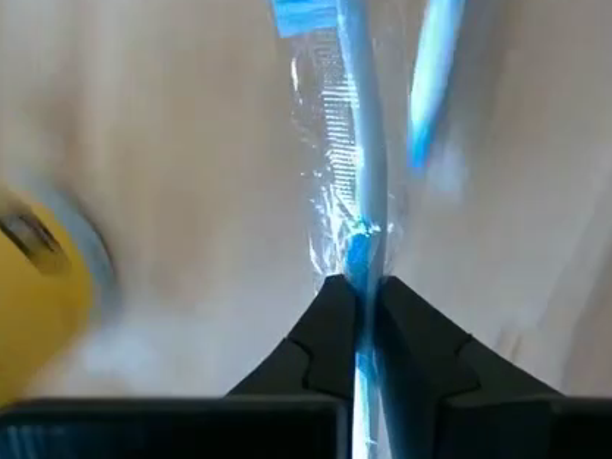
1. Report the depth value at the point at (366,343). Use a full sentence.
The range from the camera to the point at (366,343) is 3.6 inches.
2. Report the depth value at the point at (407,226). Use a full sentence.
The range from the camera to the point at (407,226) is 7.9 inches.
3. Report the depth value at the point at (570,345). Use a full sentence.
The range from the camera to the point at (570,345) is 7.6 inches.
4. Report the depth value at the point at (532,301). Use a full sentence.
The range from the camera to the point at (532,301) is 7.6 inches.
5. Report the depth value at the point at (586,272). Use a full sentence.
The range from the camera to the point at (586,272) is 7.2 inches.
